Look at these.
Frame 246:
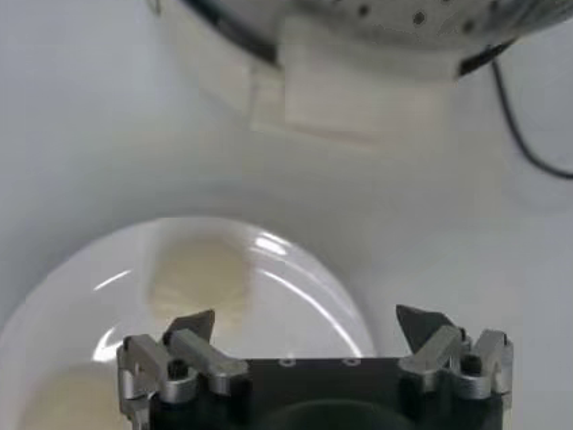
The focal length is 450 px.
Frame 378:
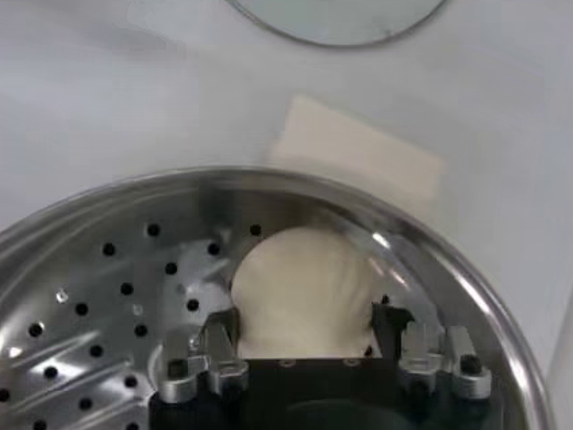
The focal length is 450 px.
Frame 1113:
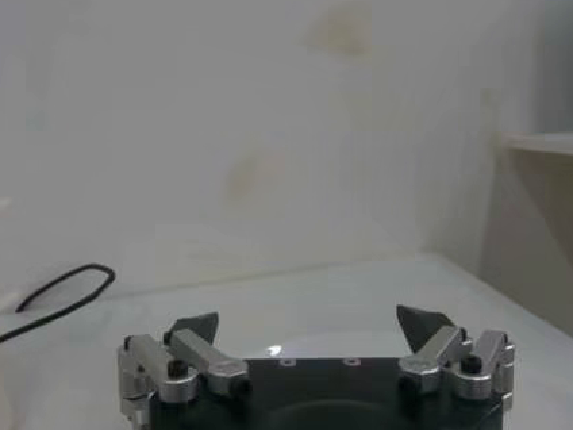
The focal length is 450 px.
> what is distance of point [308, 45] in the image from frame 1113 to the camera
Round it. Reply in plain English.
Maybe 0.59 metres.
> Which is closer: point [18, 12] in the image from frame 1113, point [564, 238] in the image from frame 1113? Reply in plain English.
Closer: point [18, 12] in the image from frame 1113
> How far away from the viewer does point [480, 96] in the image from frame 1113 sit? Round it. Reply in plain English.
Approximately 0.65 metres.
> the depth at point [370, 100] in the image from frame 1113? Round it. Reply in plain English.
Roughly 0.62 metres from the viewpoint.
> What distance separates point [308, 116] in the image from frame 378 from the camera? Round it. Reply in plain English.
Estimated at 0.40 metres.
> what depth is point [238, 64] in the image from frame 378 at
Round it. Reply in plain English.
I'd estimate 0.38 metres.
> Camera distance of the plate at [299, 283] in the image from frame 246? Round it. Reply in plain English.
0.38 metres, roughly.
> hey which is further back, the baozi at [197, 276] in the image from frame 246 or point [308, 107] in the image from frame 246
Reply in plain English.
The baozi at [197, 276] in the image from frame 246 is deeper.
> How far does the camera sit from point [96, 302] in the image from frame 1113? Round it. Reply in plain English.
It's about 0.60 metres away.
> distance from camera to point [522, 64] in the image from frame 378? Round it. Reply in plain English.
Roughly 0.43 metres from the viewpoint.
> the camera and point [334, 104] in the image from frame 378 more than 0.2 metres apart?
Yep.
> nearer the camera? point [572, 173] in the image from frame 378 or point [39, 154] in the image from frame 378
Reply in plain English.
Closer: point [39, 154] in the image from frame 378
